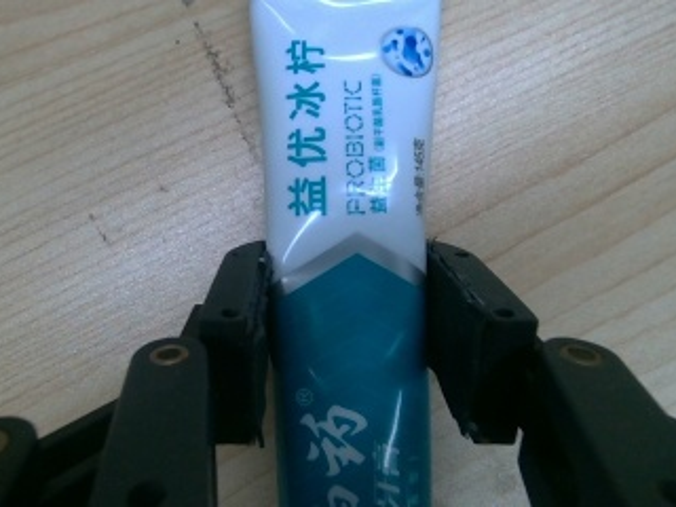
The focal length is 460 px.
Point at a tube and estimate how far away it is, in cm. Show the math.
Location: (345, 51)
Opposite edges: (269, 253), (423, 253)
Size in pixels = 423 - 269 = 154 px
True size ≈ 2.9 cm
Distance = focal length * true size / size in pixels = 460 * 2.9 / 154 = 8.7 cm
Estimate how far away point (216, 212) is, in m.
0.111
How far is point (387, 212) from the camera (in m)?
0.083
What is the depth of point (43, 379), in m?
0.113
